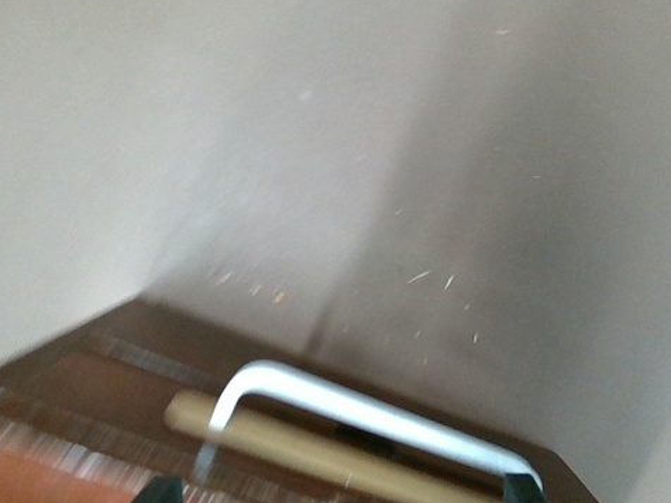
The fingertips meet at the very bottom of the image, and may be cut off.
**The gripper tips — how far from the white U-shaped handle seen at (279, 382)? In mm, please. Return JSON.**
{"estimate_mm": 87}

